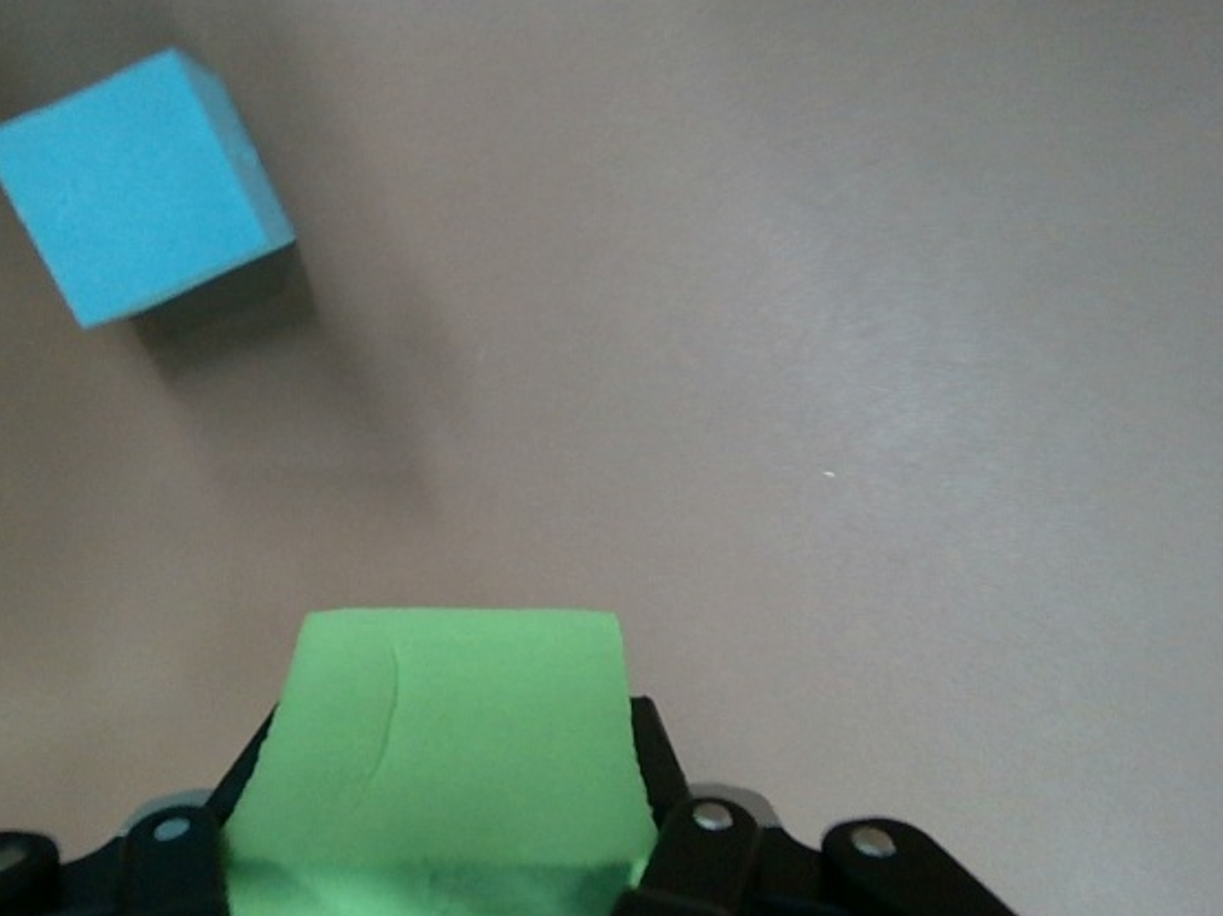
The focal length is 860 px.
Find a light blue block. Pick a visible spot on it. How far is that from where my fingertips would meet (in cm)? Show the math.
Where the fingertips would meet: pixel (465, 731), depth ≈ 16.4 cm
Light blue block: pixel (135, 184), depth ≈ 24.2 cm
Ahead = object depth − fingertip depth = 24.2 − 16.4 = 7.8 cm
Right of the fingertips ≈ -9.9 cm
Down from the fingertips ≈ -12.7 cm
Distance = √(ahead² + right² + down²) = √(7.8² + (-9.9)² + (-12.7)²) = 17.9 cm
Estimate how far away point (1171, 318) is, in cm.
30.4
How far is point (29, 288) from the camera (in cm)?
31.5
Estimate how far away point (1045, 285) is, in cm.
30.3
